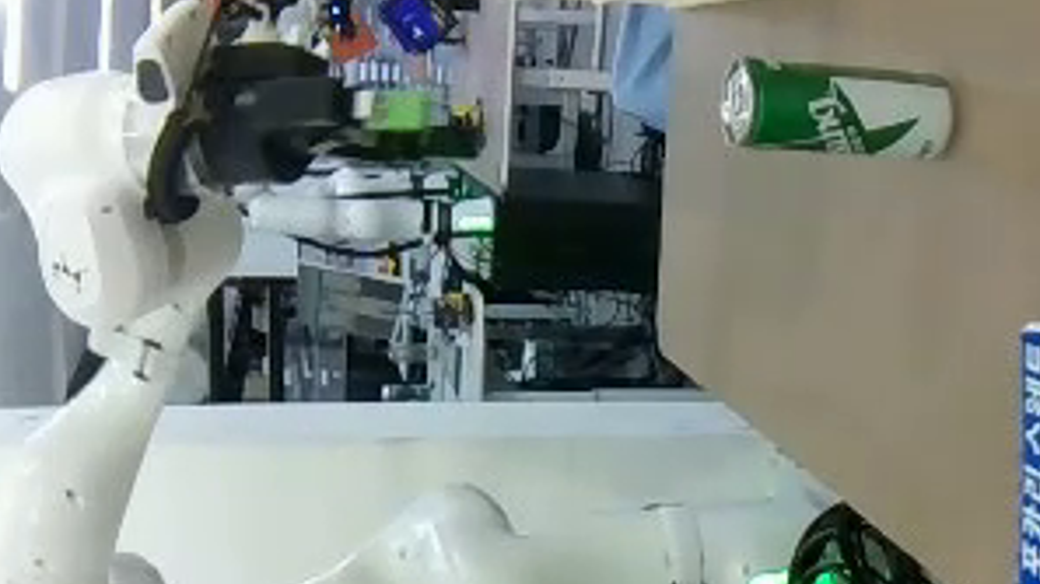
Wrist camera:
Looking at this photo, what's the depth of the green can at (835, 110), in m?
About 0.719 m
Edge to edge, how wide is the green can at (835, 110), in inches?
About 2.1 in
